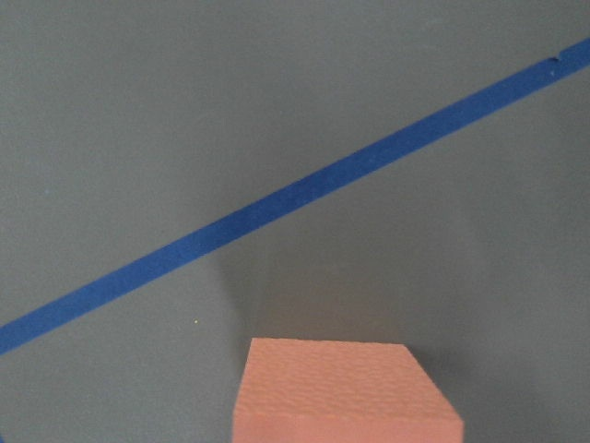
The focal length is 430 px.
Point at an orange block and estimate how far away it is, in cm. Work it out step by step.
Location: (308, 391)
Endpoints: (240, 390), (437, 390)
Size in pixels = 437 - 240 = 197 px
Real size ~ 5.9 cm
Depth = focal length * real size / size in pixels = 430 * 5.9 / 197 = 12.9 cm
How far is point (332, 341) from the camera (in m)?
0.170
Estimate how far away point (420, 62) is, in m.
0.165
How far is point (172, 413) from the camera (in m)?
0.172
